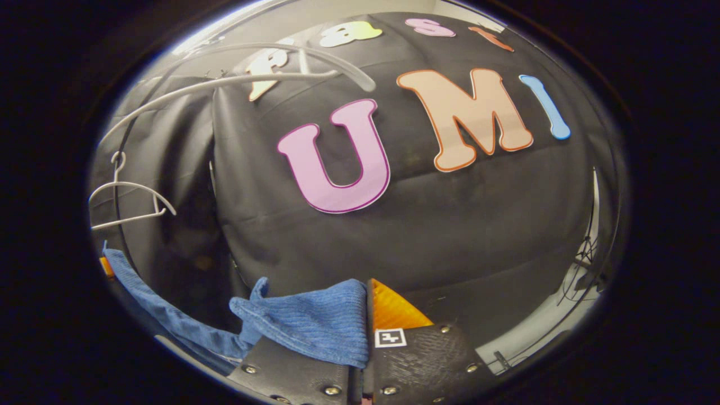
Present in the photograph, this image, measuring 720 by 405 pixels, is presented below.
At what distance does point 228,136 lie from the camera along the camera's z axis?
1.597 feet

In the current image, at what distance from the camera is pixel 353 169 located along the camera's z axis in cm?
42.6

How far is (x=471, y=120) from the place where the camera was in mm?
330

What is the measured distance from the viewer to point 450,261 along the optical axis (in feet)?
1.323

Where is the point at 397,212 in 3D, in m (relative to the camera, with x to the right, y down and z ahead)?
(0.084, 0.015, 0.416)

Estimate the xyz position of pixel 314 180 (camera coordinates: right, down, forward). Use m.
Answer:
(-0.123, -0.076, 0.452)

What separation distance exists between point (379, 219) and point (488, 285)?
1.326 ft

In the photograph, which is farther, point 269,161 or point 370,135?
point 269,161

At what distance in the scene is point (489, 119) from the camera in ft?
1.037

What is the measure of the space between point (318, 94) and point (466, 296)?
0.794 metres

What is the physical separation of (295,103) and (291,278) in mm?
613

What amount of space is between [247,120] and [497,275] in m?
0.983

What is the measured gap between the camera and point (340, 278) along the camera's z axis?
47.2cm

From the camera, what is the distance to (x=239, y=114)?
1.557ft

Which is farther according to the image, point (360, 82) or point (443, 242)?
point (443, 242)

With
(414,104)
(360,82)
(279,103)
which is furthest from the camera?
(279,103)

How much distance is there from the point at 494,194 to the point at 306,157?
1.628 ft

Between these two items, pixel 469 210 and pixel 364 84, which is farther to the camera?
pixel 469 210

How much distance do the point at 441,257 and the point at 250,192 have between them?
58.7 cm

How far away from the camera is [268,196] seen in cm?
47.9

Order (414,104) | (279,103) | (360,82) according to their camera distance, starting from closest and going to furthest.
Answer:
(360,82) → (414,104) → (279,103)

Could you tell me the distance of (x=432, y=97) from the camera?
33.7cm

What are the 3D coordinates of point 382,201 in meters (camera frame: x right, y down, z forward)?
(0.048, -0.015, 0.420)
